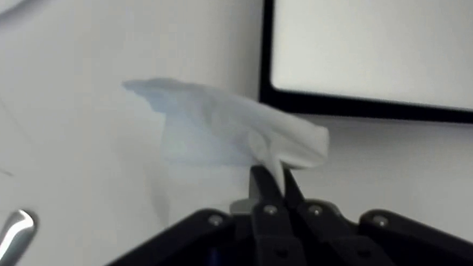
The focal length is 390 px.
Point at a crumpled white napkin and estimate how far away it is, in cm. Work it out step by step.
Position in the image: (221, 121)
Endpoints: (212, 166), (232, 93)
Size in pixels = √((232 - 212)² + (166 - 93)²) = 76 px
Actual size ≈ 3.5 cm
Depth = focal length × actual size / size in pixels = 390 × 3.5 / 76 = 18.0 cm
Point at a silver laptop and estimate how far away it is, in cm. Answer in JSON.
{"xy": [409, 24], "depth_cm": 18.9}
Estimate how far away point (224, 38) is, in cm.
24.6
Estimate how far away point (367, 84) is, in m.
0.184
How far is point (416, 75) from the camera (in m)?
0.186
